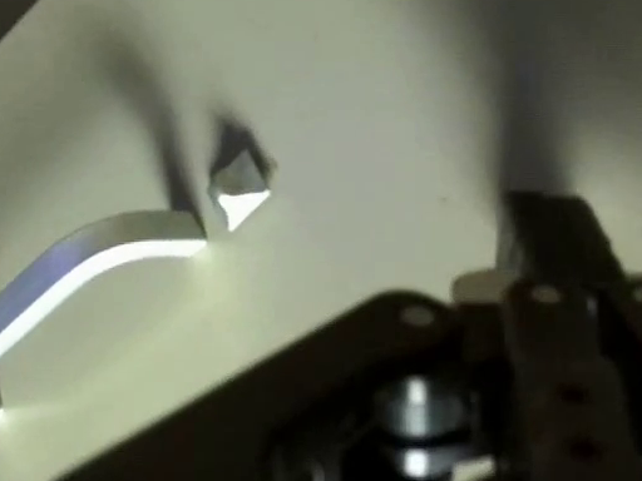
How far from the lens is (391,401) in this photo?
0.114m

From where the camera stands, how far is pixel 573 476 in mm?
85

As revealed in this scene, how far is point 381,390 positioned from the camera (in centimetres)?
11.0

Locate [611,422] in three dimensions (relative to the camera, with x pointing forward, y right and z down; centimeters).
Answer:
(9.3, 2.9, 1.8)

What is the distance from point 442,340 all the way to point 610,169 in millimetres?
83

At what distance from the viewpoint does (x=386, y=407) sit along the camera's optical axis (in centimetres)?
11.5

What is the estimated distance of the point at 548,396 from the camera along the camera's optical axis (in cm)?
9.7

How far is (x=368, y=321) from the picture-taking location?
12.0 cm

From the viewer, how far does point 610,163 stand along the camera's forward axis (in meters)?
0.183

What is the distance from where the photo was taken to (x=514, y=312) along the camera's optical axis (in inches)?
4.86

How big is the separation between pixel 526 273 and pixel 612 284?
14 mm

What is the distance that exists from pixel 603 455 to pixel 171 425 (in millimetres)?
45

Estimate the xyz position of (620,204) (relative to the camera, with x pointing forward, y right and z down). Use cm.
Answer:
(18.2, 6.0, -0.7)
